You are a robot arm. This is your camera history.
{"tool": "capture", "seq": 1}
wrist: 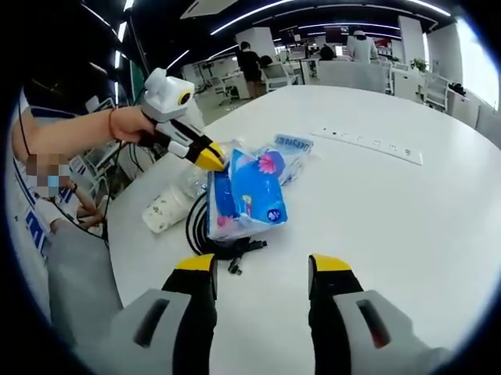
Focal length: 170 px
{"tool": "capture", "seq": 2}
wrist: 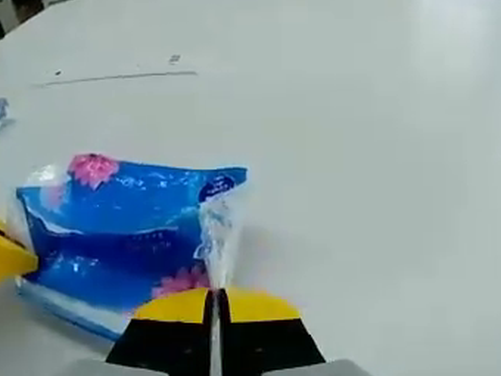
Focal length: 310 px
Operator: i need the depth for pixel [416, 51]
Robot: Roughly 351 millimeters
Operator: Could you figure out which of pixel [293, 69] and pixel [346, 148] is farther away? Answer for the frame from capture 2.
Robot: Pixel [293, 69]
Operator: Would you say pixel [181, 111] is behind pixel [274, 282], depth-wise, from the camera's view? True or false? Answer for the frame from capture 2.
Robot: True
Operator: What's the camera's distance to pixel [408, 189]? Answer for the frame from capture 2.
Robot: Roughly 213 millimeters
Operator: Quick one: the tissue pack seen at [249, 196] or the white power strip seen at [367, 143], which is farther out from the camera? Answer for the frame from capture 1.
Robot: The white power strip
